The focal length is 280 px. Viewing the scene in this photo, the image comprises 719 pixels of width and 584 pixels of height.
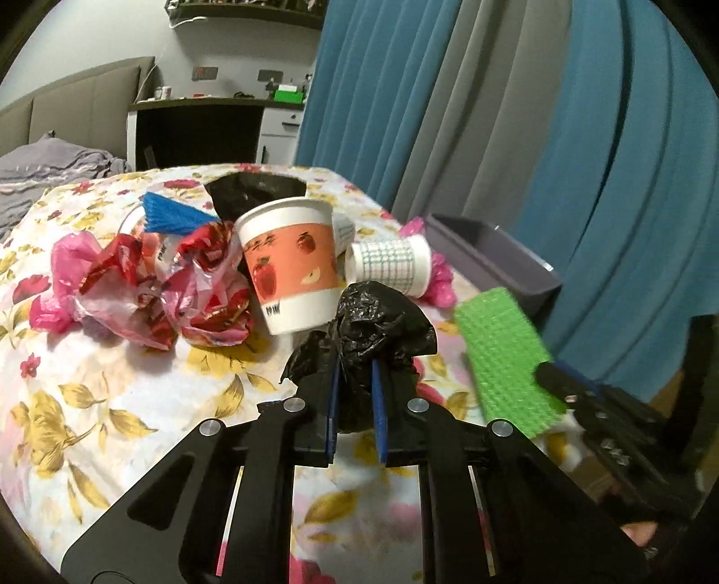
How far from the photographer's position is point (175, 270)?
0.17m

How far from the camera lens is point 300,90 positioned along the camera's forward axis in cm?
130.9

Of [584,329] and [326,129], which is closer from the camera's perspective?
[584,329]

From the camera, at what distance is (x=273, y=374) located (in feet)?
0.61

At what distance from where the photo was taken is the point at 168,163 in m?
1.17

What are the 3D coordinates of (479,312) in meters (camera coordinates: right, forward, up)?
(0.099, 0.212, -0.017)

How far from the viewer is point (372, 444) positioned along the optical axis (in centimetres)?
16.4

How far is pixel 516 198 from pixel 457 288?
1.051 feet

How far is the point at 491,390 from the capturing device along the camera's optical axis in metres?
0.19

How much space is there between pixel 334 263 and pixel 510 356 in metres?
0.15

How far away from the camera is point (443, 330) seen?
0.915 feet

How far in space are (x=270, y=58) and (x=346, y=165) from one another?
1248 millimetres

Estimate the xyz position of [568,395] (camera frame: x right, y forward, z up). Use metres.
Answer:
(0.139, 0.133, -0.069)

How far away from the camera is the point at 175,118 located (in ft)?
3.25

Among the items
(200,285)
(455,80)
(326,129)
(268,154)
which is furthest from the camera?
(268,154)

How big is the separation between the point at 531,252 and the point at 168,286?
60.0cm

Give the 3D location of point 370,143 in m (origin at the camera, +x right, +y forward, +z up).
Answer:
(0.036, 0.765, 0.462)

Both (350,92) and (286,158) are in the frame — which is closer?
(350,92)

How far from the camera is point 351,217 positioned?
44.8cm

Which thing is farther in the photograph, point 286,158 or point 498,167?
point 286,158

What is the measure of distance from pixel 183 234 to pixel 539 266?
0.58 m

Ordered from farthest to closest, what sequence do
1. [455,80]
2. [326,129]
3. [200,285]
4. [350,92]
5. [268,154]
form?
[268,154] → [326,129] → [350,92] → [455,80] → [200,285]

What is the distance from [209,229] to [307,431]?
16.8 cm
